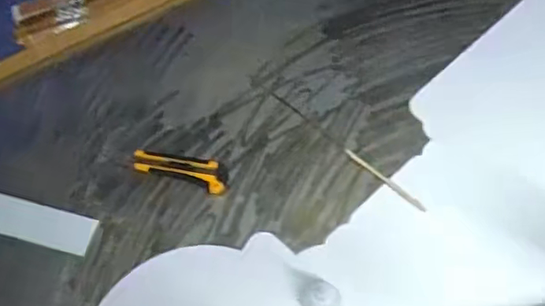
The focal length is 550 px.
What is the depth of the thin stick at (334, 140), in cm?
77.0
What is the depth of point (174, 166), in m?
0.749
